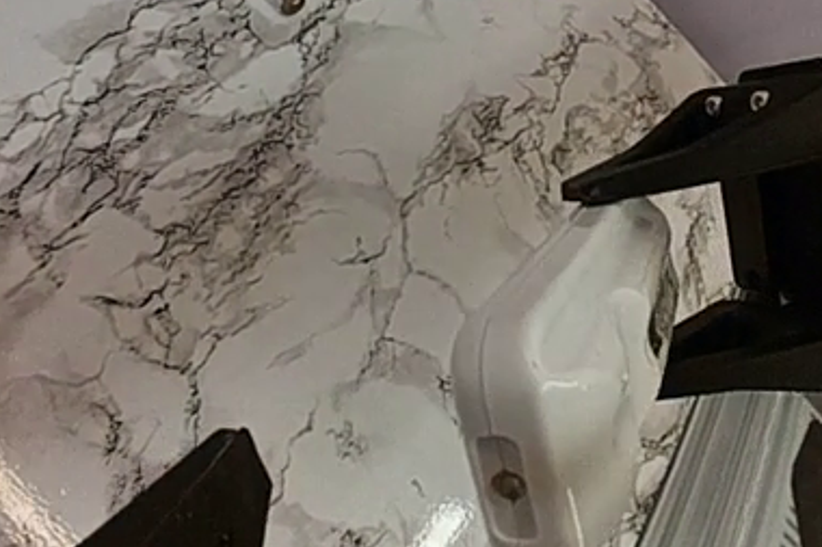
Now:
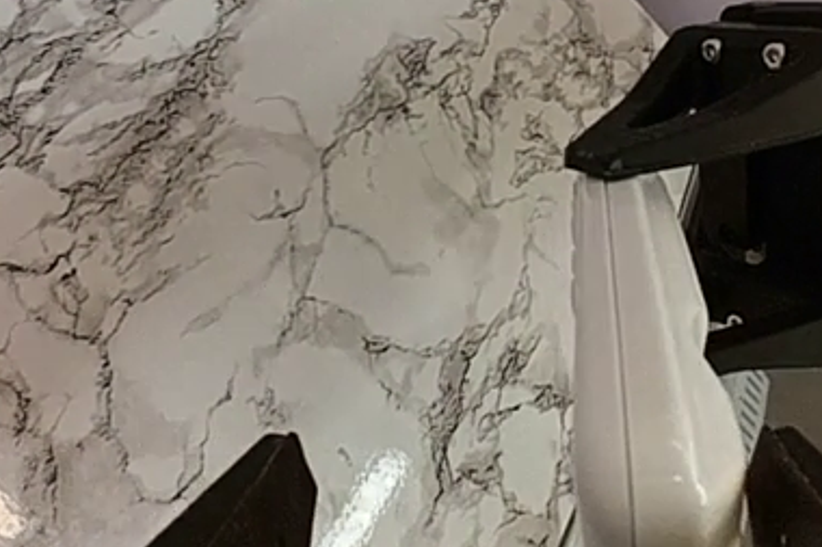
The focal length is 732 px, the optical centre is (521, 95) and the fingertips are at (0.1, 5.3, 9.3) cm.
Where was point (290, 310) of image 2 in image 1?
[370, 349]
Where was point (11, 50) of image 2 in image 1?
[109, 100]
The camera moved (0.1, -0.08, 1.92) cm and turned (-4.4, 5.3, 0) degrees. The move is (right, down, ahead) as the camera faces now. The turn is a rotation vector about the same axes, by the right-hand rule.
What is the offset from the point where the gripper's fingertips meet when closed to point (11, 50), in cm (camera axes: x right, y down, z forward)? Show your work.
Same point in image 1: (109, 100)
Lens distortion: too large to triangulate
Estimated depth ~ 24.5 cm
Right of the camera ~ -20.5 cm
Down from the camera ~ -1.8 cm
From the fingertips = (right, down, depth) - fingertips = (-20.5, -1.8, 24.5) - (0.1, 5.3, 9.3) = (-20.6, -7.1, 15.2) cm
Would closing now pinch that exact spot? no
